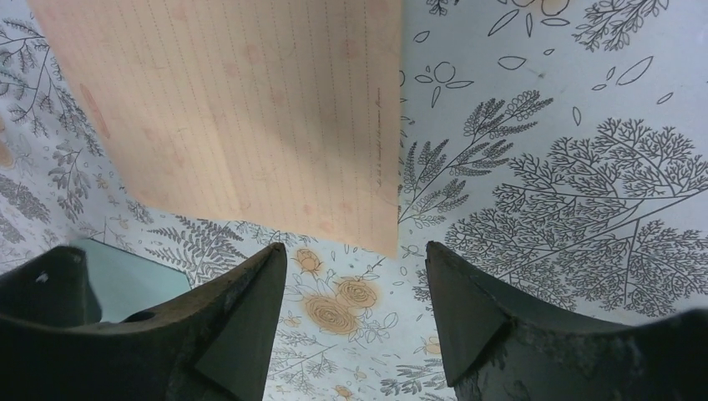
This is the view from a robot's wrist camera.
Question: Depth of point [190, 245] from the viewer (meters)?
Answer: The camera is separated from point [190, 245] by 0.280 meters.

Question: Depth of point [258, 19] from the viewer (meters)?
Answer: The camera is separated from point [258, 19] by 0.153 meters.

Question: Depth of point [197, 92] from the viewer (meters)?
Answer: The camera is separated from point [197, 92] by 0.188 meters.

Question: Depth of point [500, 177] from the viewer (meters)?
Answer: The camera is separated from point [500, 177] by 0.158 meters.

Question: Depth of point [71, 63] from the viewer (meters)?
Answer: The camera is separated from point [71, 63] by 0.208 meters.

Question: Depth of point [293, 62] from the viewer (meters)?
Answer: The camera is separated from point [293, 62] by 0.160 meters.

